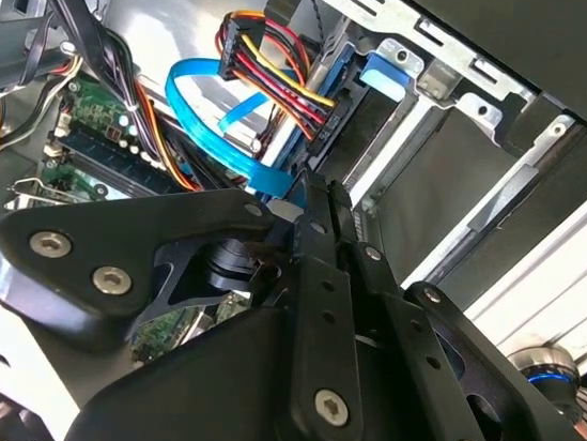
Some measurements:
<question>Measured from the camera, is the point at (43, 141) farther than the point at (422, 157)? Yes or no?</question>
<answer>Yes</answer>
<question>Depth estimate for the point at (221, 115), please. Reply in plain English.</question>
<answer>The range from the camera to the point at (221, 115) is 0.322 metres.</answer>
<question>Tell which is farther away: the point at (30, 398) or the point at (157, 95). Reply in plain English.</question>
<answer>Between the point at (157, 95) and the point at (30, 398), the one that lies farther from the camera is the point at (157, 95).</answer>
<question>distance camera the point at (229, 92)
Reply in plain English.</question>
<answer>The point at (229, 92) appears at a camera distance of 0.314 metres.</answer>
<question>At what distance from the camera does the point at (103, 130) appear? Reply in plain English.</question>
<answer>The range from the camera to the point at (103, 130) is 0.324 metres.</answer>
